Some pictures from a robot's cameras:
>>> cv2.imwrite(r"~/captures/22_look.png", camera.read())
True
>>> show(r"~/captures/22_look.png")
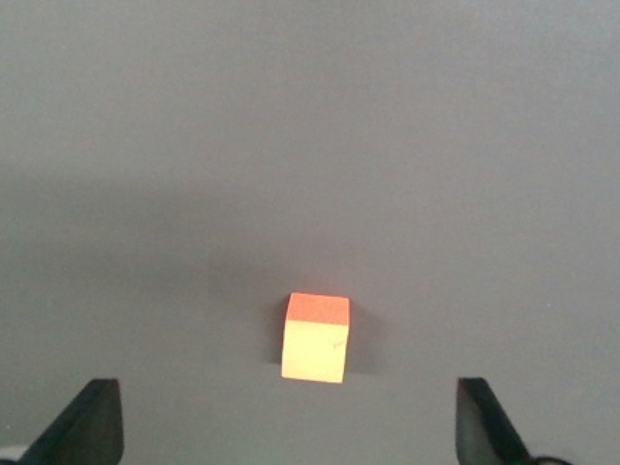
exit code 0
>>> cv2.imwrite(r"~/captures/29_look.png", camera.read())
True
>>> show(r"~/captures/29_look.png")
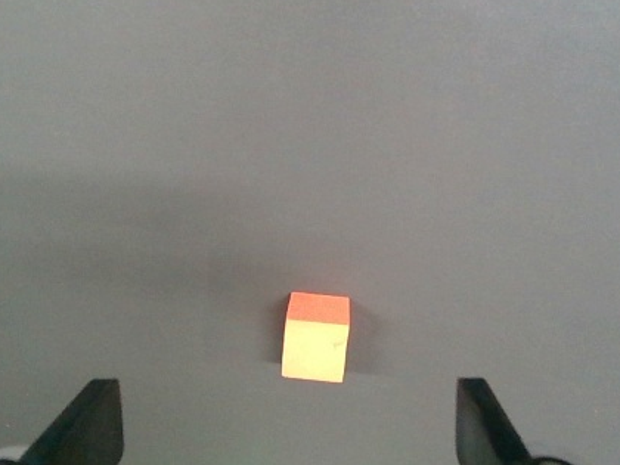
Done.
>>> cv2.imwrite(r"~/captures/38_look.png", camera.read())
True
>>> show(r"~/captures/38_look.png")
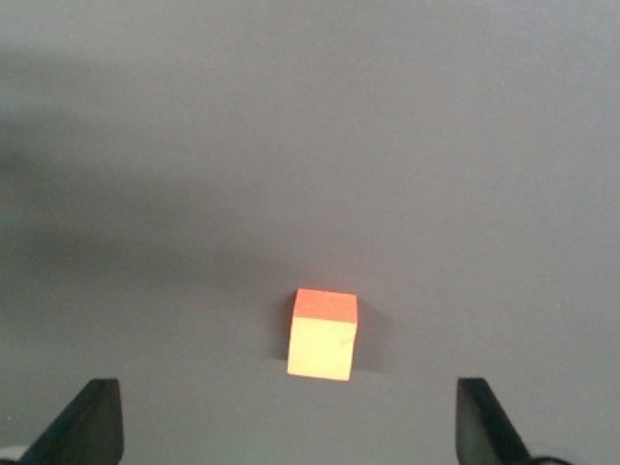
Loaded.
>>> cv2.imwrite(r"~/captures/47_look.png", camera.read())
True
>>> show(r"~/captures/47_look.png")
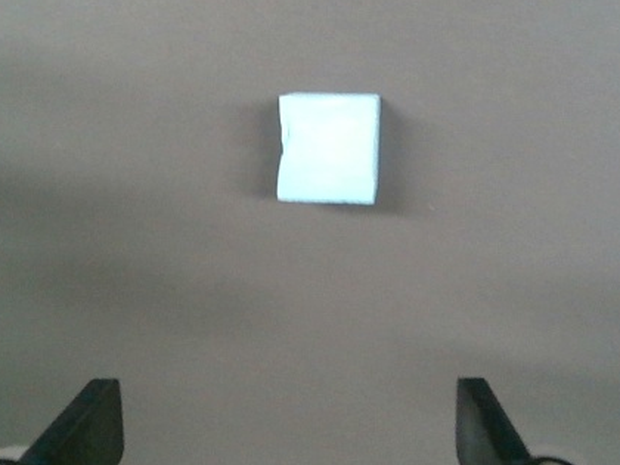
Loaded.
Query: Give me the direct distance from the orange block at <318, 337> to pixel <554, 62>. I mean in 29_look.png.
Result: 13.2 inches
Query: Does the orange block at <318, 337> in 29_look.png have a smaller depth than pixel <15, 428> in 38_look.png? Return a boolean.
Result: true
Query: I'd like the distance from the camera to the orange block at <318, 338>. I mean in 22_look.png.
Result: 21.6 inches
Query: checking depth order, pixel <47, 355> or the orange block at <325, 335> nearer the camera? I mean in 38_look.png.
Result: the orange block at <325, 335>
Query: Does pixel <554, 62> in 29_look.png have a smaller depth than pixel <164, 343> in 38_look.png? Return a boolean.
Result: true
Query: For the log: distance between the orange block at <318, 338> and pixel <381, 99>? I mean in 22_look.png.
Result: 9.2 inches
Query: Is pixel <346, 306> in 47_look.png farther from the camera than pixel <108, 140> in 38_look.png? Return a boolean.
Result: false
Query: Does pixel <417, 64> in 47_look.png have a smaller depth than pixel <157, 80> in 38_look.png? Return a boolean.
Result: true
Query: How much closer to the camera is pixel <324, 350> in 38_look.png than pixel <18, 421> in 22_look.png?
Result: 4.4 inches
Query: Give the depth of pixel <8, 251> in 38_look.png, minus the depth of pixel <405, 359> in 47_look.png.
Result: 6.6 inches
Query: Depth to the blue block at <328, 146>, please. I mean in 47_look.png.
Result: 14.3 inches
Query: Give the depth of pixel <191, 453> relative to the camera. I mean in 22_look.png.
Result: 26.0 inches
